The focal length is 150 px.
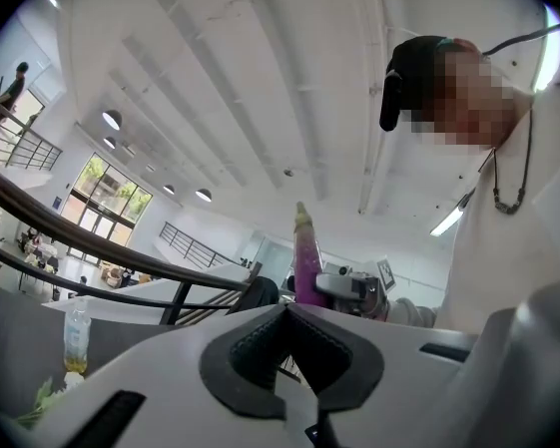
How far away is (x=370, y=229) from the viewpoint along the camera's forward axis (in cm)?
334.0

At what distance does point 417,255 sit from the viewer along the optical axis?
8.539ft

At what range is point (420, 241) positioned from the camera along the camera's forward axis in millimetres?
2683

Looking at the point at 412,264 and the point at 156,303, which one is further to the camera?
the point at 412,264

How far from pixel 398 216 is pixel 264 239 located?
14.884 ft

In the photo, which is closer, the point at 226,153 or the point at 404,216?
the point at 404,216

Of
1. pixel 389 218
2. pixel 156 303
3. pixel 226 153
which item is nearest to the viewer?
pixel 156 303

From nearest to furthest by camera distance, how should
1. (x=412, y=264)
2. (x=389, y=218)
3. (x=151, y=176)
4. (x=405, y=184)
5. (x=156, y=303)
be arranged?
(x=156, y=303)
(x=405, y=184)
(x=412, y=264)
(x=389, y=218)
(x=151, y=176)

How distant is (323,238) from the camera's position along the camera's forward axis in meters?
3.755

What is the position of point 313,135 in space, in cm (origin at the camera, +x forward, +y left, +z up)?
(254.4, -62.1, 166.8)

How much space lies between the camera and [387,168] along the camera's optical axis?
6.760 feet

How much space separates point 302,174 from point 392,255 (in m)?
2.940

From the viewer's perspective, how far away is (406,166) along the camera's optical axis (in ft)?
6.359

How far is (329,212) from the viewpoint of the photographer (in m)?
4.005

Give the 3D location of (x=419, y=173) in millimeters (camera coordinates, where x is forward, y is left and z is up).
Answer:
(1883, -2321, 877)

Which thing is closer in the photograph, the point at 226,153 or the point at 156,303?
the point at 156,303

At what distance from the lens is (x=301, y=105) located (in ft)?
6.767

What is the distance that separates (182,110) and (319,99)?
329.8 cm

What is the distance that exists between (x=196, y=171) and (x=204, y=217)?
1851 millimetres

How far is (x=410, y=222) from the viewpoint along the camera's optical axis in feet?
9.357

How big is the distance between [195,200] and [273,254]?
4.191 meters

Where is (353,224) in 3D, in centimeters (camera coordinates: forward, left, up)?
(357.4, -187.9, -1.8)

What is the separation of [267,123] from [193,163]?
3.312 metres
